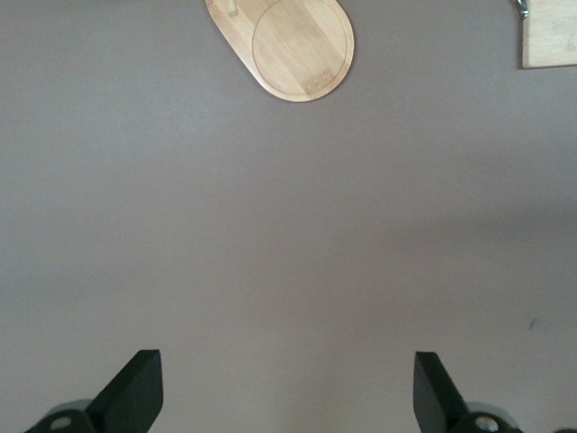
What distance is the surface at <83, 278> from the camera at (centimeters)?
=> In camera coordinates, the surface at <83, 278> has a depth of 64.3 centimeters.
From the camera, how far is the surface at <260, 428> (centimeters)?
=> The z-distance from the camera to the surface at <260, 428> is 66.7 centimeters.
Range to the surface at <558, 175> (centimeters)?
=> In this image, the depth of the surface at <558, 175> is roughly 54.5 centimeters.
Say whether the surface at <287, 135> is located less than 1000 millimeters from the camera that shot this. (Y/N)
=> Y.
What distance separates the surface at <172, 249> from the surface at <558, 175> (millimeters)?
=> The distance separating the surface at <172, 249> and the surface at <558, 175> is roughly 537 millimeters.
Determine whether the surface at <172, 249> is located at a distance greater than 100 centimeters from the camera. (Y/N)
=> N.
